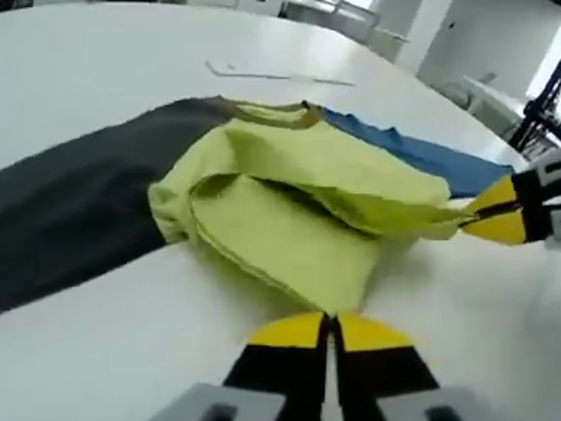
Operator: How far back from the lens is the blue cloth at 423,153? Round it.
Robot: about 41 cm
Operator: The spot at pixel 171,248: less than 24 cm from camera?
Robot: yes
Operator: How far off is the spot at pixel 201,248 from the blue cloth at 423,153? Round it.
Robot: about 35 cm
Operator: How much depth separates the spot at pixel 228,344 from the spot at pixel 201,248? Round it.
Robot: about 4 cm
Operator: Kindly provide the distance between the yellow-green garment at 284,209 and the spot at pixel 131,118. Round it.
Robot: about 19 cm
